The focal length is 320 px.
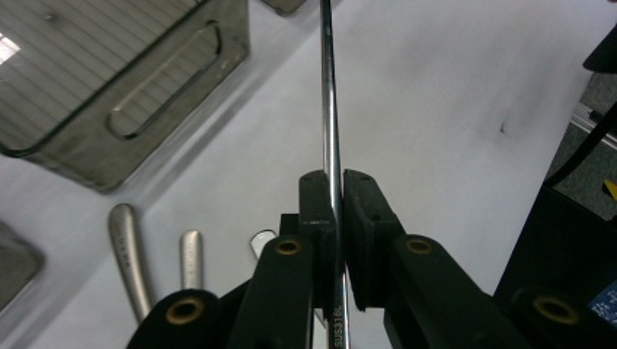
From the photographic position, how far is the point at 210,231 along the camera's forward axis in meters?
0.201

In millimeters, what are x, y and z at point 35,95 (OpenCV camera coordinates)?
(-184, -54, 212)

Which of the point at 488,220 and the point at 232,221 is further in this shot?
the point at 488,220

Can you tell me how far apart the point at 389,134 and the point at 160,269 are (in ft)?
0.592

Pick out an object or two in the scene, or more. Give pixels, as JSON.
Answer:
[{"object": "rod", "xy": [329, 109]}]

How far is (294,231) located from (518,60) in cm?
29.1

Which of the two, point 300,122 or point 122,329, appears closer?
point 122,329

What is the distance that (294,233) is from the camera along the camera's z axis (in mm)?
84

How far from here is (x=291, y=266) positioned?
0.064 metres

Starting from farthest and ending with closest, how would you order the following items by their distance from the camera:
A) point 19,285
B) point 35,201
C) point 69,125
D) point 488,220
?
point 488,220
point 35,201
point 19,285
point 69,125

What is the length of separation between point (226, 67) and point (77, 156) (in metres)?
0.112

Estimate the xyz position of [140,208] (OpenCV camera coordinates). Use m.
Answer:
(-0.106, 0.022, 0.200)

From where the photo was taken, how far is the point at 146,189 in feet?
0.669

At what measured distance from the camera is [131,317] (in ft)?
0.594

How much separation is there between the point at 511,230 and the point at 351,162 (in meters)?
0.125

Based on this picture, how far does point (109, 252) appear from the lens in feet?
0.624

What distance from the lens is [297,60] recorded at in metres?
0.247

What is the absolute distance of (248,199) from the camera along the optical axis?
0.210 meters
